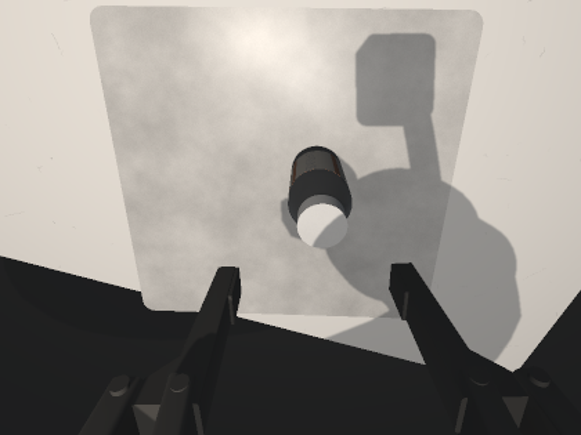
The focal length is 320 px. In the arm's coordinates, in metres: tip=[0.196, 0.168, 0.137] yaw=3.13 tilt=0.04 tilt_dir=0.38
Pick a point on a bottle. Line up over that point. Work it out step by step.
Bottle: pixel (318, 196)
Going straight down, the gripper lands at: (311, 211)
Offset right in the picture: about 0.005 m
Offset up in the picture: about 0.005 m
Picture right, in the arm's axes = (cos(yaw), sin(yaw)) = (cos(3.13), sin(3.13)) = (-1.000, 0.012)
Picture up, in the arm's axes = (-sin(yaw), cos(yaw)) = (-0.012, -1.000)
Move = offset right * picture right + offset up * picture up = 0.005 * (-1.000, 0.012) + 0.005 * (-0.012, -1.000) = (-0.005, -0.005) m
New position = tip + move = (0.196, 0.168) + (-0.005, -0.005) = (0.191, 0.163) m
Length of the move = sqrt((-0.005)^2 + (-0.005)^2) = 0.007 m
Lined up to begin with (within 0.02 m)? 0.007 < 0.02, so yes
